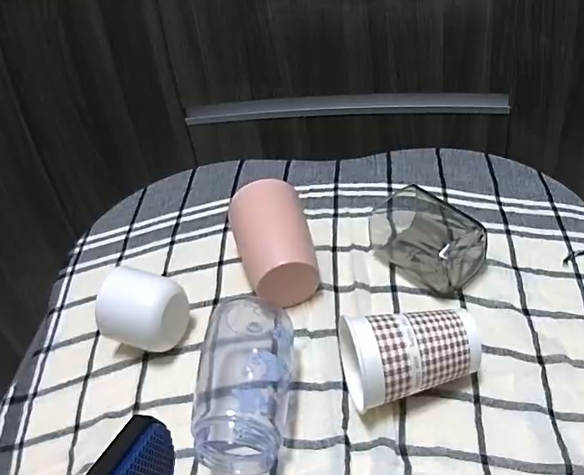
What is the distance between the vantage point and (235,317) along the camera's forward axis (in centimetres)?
38.1

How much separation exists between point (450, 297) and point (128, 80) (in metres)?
0.741

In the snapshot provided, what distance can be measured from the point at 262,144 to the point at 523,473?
2.511 feet

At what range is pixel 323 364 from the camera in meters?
0.415

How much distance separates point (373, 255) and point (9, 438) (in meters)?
0.383

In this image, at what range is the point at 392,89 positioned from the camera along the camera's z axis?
0.856 m

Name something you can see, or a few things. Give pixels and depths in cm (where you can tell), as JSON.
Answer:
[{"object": "pink cup", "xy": [273, 243], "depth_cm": 45.6}, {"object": "smoky glass", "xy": [429, 250]}, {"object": "white cup", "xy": [141, 308], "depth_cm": 42.0}, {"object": "checked paper cup", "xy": [410, 357], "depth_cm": 34.3}, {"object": "clear plastic cup", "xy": [247, 388]}]

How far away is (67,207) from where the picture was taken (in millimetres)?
1166

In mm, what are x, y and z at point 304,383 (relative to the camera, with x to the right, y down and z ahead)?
(8, 113, 405)

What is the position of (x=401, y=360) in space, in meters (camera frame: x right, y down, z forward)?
(0.072, 0.082, 0.341)

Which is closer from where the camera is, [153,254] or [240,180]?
[153,254]

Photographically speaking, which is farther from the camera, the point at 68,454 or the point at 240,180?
the point at 240,180

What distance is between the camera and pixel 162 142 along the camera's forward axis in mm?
1006

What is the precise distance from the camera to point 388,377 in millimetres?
339

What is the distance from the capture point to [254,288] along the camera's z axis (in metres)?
0.452

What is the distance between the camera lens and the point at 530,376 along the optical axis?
14.41 inches

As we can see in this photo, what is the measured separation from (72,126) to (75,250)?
52.3 centimetres

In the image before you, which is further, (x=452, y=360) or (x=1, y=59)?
(x=1, y=59)
